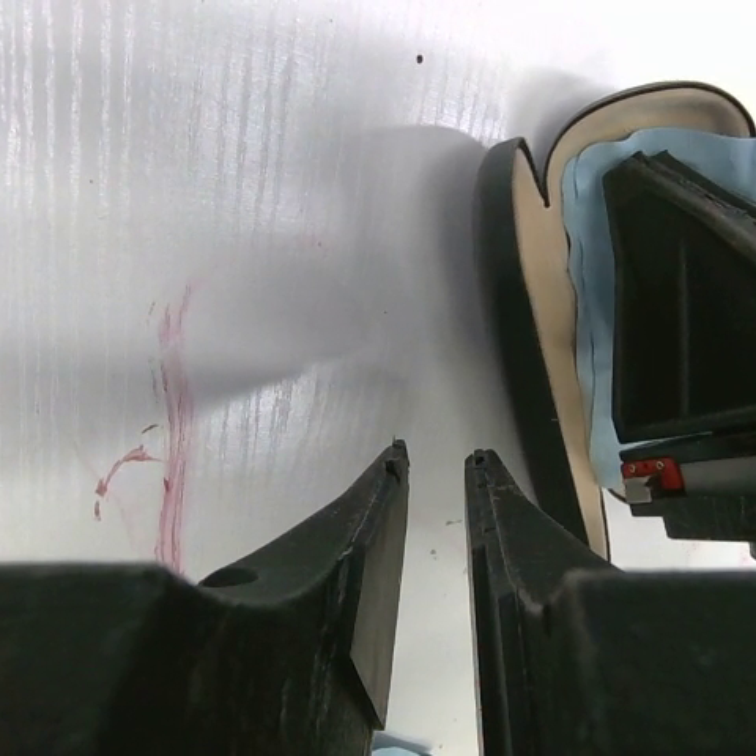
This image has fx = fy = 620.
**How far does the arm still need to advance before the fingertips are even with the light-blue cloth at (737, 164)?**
Around 7.2 cm forward.

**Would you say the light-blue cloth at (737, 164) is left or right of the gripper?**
Right, that's it.

